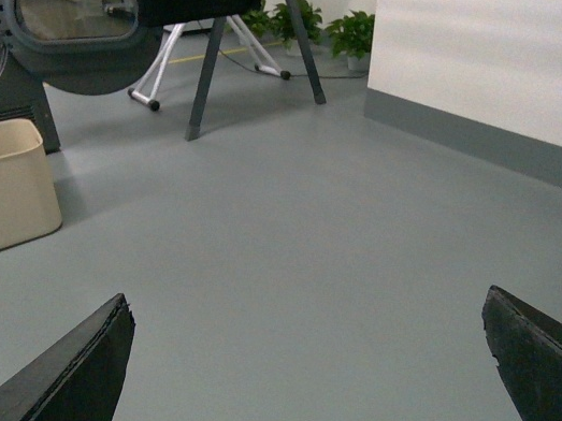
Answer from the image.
Query: In this picture, how far from the camera is the spot at pixel 70,371?
[1] 0.073 m
[2] 0.115 m
Result: [1] 0.073 m
Query: In this picture, how far from the camera is the spot at pixel 553,325?
[1] 0.149 m
[2] 0.480 m
[3] 0.268 m
[4] 0.083 m
Result: [4] 0.083 m
Query: In this picture, how far from the camera is the spot at pixel 48,227?
[1] 0.377 m
[2] 0.633 m
[3] 1.063 m
Result: [3] 1.063 m
Query: In this picture, how far from the camera is the spot at pixel 30,418?
[1] 0.107 m
[2] 0.063 m
Result: [2] 0.063 m
